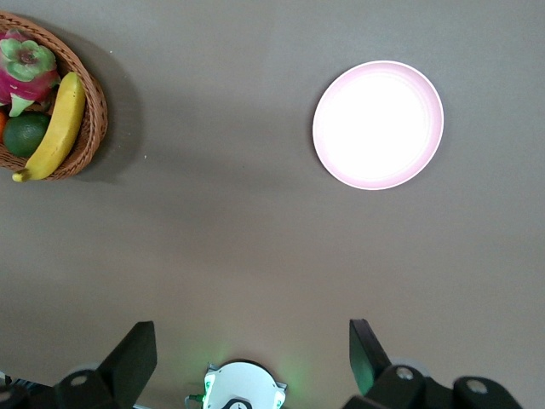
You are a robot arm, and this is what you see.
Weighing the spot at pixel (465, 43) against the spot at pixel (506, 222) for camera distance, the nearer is the spot at pixel (465, 43).
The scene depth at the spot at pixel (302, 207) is 58.9 cm.
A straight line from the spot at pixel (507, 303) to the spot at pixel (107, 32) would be 84.2 cm long.
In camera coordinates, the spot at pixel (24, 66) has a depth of 46.2 cm.
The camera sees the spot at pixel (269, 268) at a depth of 64.0 cm.
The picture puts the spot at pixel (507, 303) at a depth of 60.1 cm.
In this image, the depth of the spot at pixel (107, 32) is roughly 52.9 cm.
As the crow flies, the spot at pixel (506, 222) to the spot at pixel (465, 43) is 29.9 cm.
